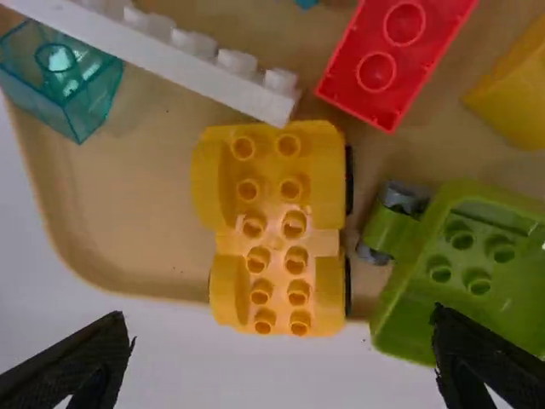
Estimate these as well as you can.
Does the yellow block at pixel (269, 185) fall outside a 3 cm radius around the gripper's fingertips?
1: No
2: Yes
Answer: 2
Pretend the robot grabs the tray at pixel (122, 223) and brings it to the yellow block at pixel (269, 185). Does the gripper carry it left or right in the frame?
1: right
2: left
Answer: 1
